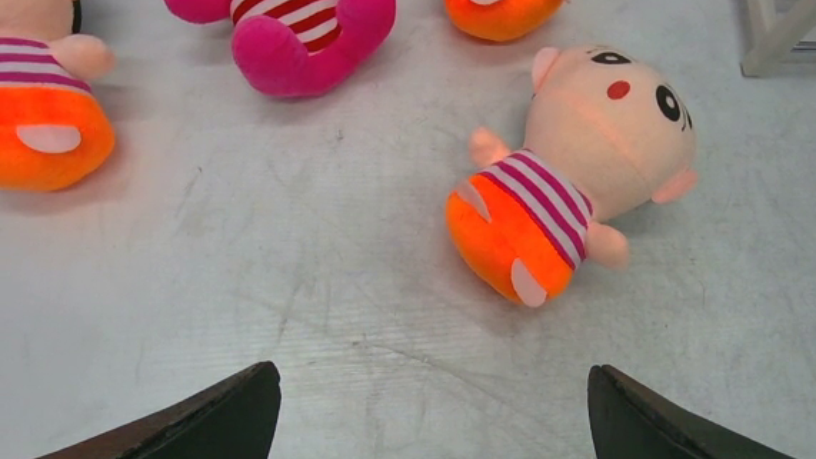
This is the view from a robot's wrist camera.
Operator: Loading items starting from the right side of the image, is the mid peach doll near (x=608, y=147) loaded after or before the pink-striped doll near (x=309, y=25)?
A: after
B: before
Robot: B: before
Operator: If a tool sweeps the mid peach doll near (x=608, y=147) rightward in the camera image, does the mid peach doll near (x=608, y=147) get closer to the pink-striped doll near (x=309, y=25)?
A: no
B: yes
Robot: A: no
